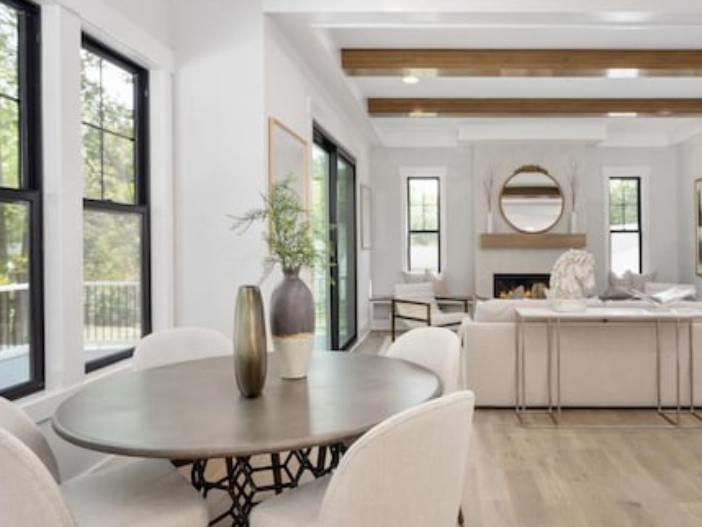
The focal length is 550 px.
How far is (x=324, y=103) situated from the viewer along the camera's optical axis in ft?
16.2

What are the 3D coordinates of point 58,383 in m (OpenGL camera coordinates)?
(-1.21, -0.50, -2.46)

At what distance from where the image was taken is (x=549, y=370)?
385 cm

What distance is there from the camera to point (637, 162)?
24.3 ft

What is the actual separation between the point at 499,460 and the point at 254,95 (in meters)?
2.48

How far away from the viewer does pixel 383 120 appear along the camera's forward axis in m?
6.80

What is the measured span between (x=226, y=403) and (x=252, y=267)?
1589 millimetres

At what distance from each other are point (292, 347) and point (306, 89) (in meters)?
2.78

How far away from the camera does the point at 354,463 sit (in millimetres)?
1242

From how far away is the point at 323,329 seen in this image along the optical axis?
5.22 m

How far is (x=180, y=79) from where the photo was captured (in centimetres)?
329

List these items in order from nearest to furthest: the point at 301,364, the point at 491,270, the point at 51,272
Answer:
the point at 301,364 < the point at 51,272 < the point at 491,270

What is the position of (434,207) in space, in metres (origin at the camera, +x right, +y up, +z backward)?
(1.19, 0.80, -7.71)

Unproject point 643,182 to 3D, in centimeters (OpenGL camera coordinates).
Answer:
(411, 114, -740)

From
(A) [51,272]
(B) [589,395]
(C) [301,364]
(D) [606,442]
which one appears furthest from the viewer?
(B) [589,395]

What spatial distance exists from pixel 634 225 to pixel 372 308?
3867 mm

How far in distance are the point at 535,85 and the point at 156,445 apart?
5076 mm

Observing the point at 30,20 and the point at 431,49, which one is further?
the point at 431,49

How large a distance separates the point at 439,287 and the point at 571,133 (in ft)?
8.62

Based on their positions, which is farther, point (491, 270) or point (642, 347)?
point (491, 270)

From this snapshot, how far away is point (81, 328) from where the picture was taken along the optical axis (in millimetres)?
2538

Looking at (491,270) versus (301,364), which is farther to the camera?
(491,270)

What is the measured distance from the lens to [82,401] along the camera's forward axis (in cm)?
182
